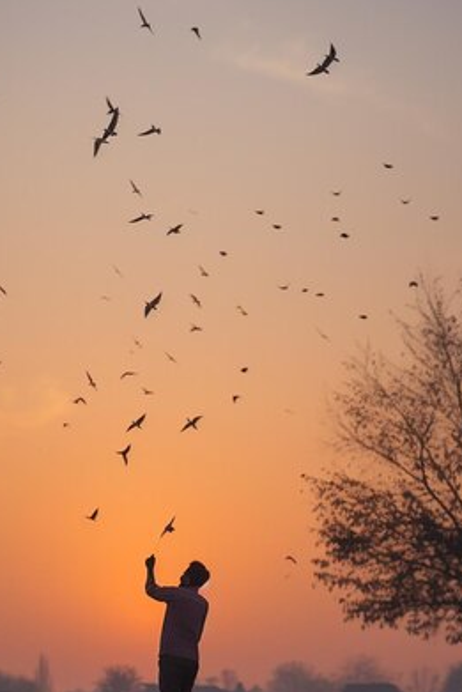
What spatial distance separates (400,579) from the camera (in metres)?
39.2

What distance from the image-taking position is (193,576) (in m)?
15.3

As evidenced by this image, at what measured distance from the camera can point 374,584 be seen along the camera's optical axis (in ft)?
130

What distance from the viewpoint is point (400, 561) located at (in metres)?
39.4

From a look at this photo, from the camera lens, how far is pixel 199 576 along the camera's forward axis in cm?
1532

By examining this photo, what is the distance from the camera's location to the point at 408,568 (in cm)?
3925

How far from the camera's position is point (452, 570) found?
1534 inches

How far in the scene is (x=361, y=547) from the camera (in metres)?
39.5

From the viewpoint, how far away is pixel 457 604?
3883 cm

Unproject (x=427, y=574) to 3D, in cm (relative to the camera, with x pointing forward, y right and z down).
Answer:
(3921, 575, 670)
